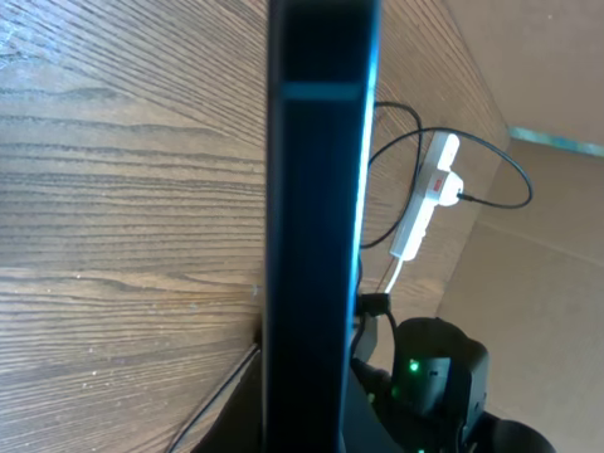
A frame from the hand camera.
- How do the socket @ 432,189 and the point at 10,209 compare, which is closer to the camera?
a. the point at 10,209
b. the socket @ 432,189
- a. the point at 10,209
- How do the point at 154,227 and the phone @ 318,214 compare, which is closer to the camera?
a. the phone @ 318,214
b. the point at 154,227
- a. the phone @ 318,214
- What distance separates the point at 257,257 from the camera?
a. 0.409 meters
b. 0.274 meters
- a. 0.409 meters
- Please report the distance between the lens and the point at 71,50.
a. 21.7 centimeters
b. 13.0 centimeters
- a. 21.7 centimeters
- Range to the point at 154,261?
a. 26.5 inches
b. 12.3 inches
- b. 12.3 inches
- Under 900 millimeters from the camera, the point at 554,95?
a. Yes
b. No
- a. Yes
